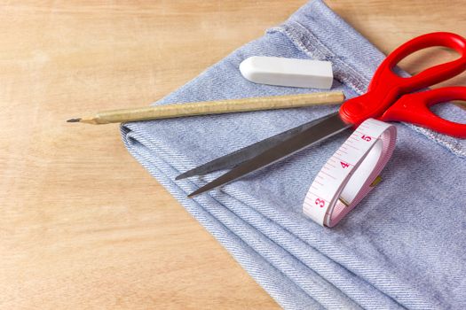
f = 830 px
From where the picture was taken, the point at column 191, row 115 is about 52.3 centimetres away.
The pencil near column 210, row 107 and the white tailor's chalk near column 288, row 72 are 5.7 centimetres apart.
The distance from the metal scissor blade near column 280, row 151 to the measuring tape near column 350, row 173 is 4.9 centimetres.
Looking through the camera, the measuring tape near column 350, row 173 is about 46.7 centimetres away.
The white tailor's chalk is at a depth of 53.8 centimetres.
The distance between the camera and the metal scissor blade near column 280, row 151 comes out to 49.7 centimetres.
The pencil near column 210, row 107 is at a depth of 52.2 centimetres.
